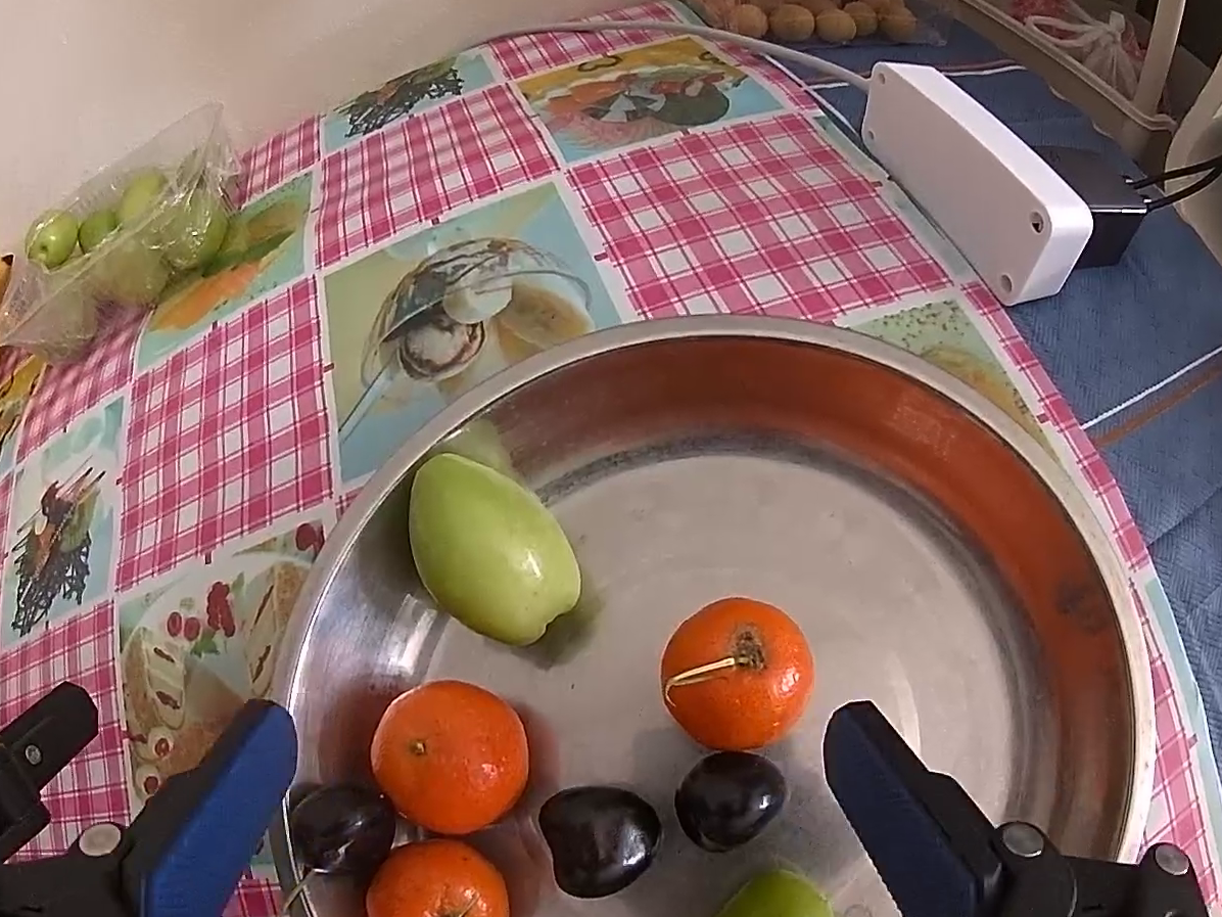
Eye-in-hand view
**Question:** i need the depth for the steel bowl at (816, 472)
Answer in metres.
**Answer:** about 0.17 m

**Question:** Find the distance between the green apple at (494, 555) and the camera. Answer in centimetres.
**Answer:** about 15 cm

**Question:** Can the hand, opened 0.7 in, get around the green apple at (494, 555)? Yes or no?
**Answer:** no

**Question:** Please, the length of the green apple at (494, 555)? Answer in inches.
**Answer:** about 2 in

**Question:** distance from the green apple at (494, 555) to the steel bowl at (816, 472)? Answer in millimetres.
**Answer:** about 95 mm

